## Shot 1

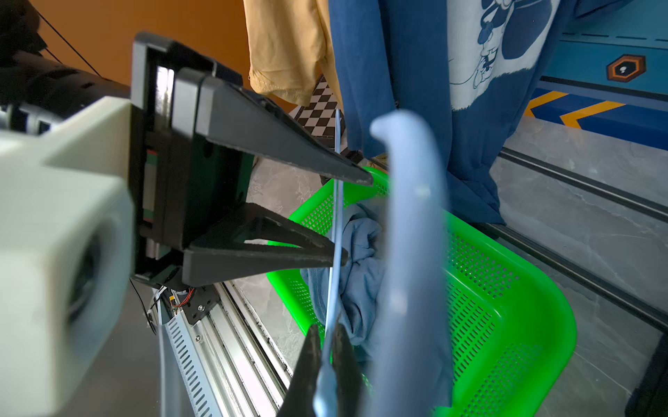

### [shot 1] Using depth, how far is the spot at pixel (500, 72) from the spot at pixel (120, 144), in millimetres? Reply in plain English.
The distance is about 458 mm.

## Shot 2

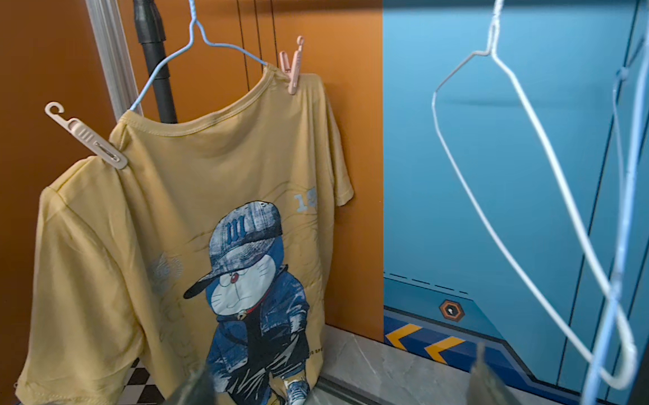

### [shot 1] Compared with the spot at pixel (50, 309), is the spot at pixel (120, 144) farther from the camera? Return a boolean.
true

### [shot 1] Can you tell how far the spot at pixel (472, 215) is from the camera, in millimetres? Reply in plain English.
I'd estimate 396 mm.

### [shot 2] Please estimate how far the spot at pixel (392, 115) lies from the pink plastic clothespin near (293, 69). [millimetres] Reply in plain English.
Best guess: 187 mm.

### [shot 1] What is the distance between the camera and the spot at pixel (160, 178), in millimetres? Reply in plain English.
Estimated at 96 mm.

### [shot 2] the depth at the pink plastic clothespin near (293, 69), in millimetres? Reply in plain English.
528 mm or so.

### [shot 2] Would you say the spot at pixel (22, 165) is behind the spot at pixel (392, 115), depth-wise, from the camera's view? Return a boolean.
true

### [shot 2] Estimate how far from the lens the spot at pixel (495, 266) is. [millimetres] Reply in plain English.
Roughly 645 mm.

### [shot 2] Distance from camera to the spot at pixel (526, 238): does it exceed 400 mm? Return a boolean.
true

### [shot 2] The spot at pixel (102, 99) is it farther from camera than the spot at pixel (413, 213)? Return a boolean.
true

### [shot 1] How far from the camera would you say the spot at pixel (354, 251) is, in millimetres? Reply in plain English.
Depth: 375 mm.

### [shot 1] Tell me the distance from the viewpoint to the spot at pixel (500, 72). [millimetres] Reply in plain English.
Looks like 350 mm.

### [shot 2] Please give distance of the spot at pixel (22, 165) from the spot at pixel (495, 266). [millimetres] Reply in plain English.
It comes to 883 mm.

